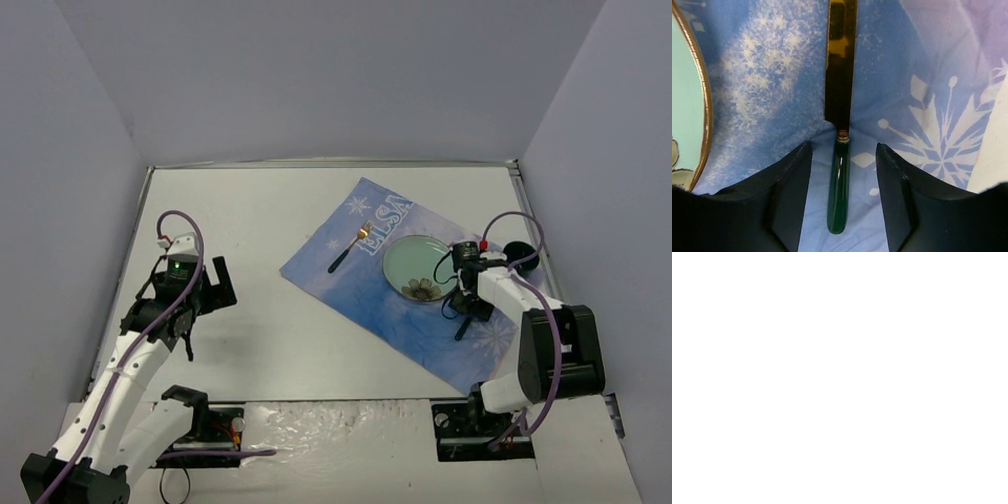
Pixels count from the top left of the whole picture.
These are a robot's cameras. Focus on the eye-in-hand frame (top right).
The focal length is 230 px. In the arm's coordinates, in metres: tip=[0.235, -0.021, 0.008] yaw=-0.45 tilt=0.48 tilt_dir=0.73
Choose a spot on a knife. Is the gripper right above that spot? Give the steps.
Knife: at (840, 63)
Going straight down, the gripper lands at: (842, 147)
Offset right in the image ≈ -0.001 m
Offset up in the image ≈ 0.054 m
Image right, in the arm's axes = (cos(yaw), sin(yaw)) = (cos(-0.45), sin(-0.45)) = (0.900, -0.435)
Image up, in the arm's axes = (-sin(yaw), cos(yaw)) = (0.435, 0.900)
Move = offset right * image right + offset up * image up = -0.001 * (0.900, -0.435) + 0.054 * (0.435, 0.900) = (0.023, 0.049) m
Target = tip + move = (0.235, -0.021) + (0.023, 0.049) = (0.258, 0.028) m
Length of the move = sqrt(0.023^2 + 0.049^2) = 0.054 m
Lined up (within 0.02 m)? 0.054 >= 0.02, so no
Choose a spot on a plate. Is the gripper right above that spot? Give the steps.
Plate: at (675, 92)
Going straight down, the gripper lands at: (842, 147)
Offset right in the image ≈ -0.085 m
Offset up in the image ≈ 0.045 m
Image right, in the arm's axes = (cos(yaw), sin(yaw)) = (cos(-0.45), sin(-0.45)) = (0.900, -0.435)
Image up, in the arm's axes = (-sin(yaw), cos(yaw)) = (0.435, 0.900)
Move = offset right * image right + offset up * image up = -0.085 * (0.900, -0.435) + 0.045 * (0.435, 0.900) = (-0.057, 0.077) m
Target = tip + move = (0.235, -0.021) + (-0.057, 0.077) = (0.178, 0.056) m
Length of the move = sqrt((-0.057)^2 + 0.077^2) = 0.096 m
Lined up (within 0.02 m)? 0.096 >= 0.02, so no
